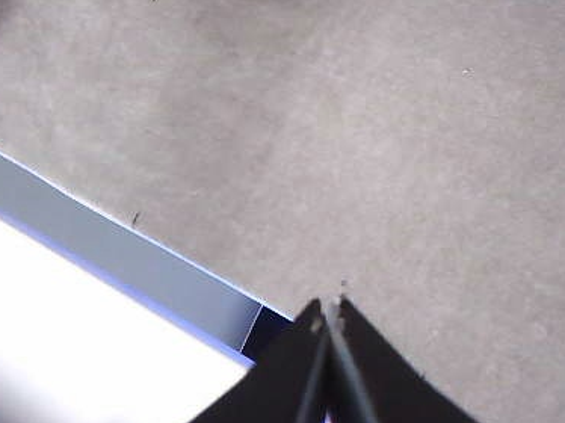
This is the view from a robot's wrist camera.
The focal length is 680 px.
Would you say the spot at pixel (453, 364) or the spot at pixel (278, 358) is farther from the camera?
The spot at pixel (453, 364).
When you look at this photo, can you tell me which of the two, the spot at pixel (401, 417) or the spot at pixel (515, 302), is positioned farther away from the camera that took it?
The spot at pixel (515, 302).
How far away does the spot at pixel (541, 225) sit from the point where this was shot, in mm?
~352 mm.
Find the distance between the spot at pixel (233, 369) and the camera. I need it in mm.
~419 mm.
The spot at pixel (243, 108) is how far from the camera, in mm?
~444 mm.
